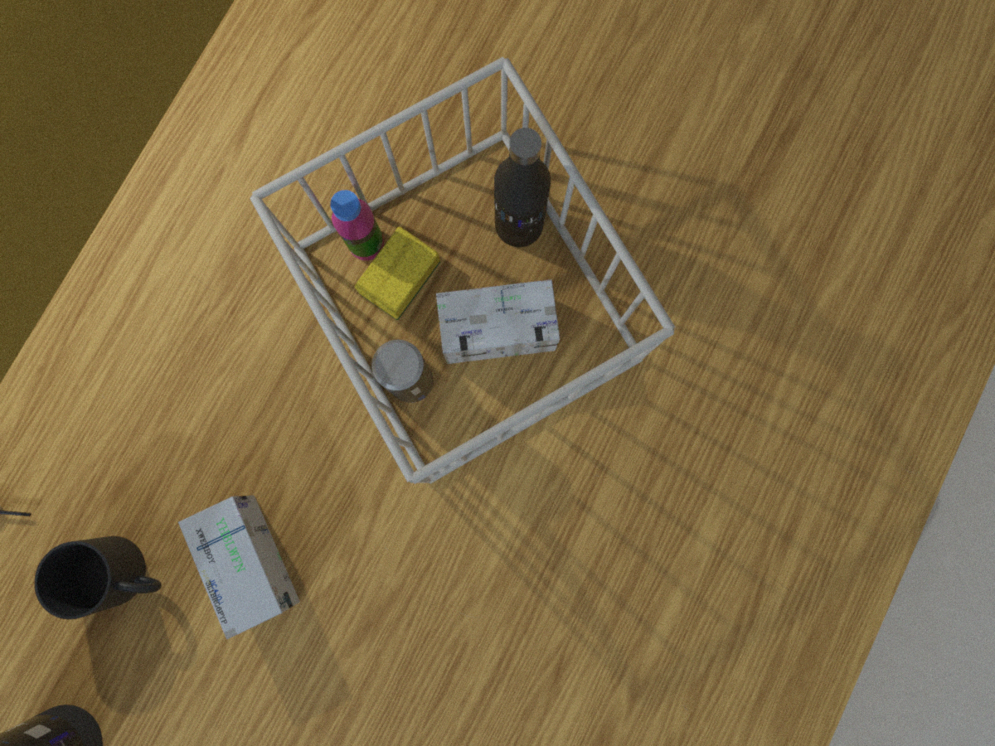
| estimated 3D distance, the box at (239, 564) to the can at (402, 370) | 10.7 inches |
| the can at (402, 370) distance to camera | 31.4 inches |
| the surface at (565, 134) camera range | 38.4 inches |
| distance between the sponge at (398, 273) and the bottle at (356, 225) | 3.5 inches |
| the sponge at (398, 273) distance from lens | 36.0 inches |
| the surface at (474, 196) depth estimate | 38.0 inches |
